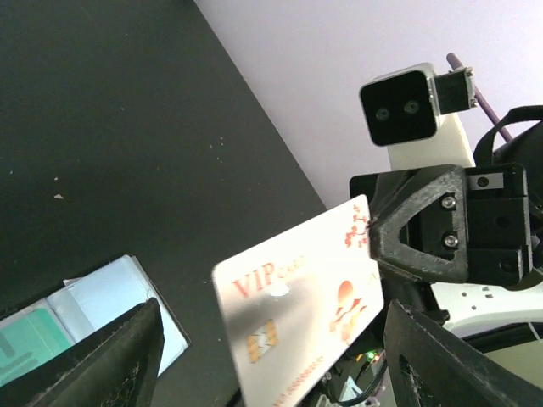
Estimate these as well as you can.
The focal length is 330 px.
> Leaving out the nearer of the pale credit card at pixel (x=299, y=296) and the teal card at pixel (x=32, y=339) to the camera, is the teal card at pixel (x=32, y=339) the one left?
Yes
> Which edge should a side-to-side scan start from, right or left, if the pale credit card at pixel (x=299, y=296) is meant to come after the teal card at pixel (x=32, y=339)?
Left
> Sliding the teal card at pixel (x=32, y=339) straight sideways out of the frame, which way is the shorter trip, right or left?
Left
